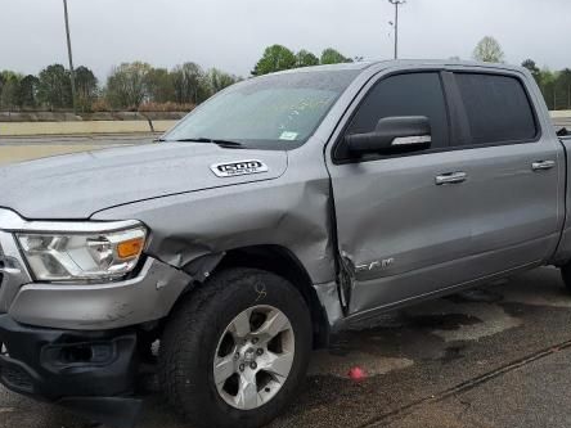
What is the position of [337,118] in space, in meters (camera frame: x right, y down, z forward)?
(0.28, -0.51, 3.74)

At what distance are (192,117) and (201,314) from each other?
2113 millimetres

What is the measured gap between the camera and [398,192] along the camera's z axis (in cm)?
384

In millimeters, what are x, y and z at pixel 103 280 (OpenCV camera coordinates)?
(-746, 276, 2856)

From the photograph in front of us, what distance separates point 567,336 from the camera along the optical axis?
4719mm

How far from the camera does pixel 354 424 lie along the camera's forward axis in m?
3.43

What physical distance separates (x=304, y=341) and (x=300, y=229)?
0.57m

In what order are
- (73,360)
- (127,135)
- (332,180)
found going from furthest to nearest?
(127,135) > (332,180) > (73,360)

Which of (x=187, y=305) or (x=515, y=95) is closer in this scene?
(x=187, y=305)

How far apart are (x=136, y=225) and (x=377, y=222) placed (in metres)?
1.43

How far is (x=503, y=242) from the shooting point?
453cm

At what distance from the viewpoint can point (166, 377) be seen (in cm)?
305

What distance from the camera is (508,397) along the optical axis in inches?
146

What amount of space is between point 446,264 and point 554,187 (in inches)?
52.7

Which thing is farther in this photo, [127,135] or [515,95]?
[127,135]

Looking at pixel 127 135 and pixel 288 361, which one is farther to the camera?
pixel 127 135

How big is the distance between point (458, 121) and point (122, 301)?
2.53 meters

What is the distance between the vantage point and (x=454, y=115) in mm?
4382

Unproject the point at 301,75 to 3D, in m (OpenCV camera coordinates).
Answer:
(0.10, -0.88, 4.43)

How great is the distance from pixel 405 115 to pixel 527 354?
1.76 metres

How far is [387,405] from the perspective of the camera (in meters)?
3.66

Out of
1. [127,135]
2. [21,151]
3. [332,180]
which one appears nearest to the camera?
[332,180]

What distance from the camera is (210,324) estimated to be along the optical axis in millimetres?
3067
